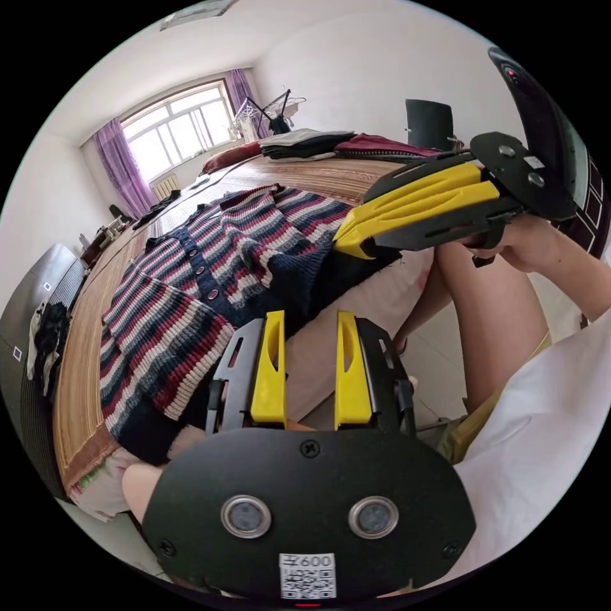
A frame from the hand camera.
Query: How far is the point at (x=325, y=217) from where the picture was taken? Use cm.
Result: 39.7
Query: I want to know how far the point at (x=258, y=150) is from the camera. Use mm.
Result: 1572
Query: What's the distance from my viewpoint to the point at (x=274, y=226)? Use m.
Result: 0.392
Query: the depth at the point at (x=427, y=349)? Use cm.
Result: 92.4
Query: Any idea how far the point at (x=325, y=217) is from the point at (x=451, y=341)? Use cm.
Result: 109.0
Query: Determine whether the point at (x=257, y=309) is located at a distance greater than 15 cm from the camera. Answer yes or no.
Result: Yes.
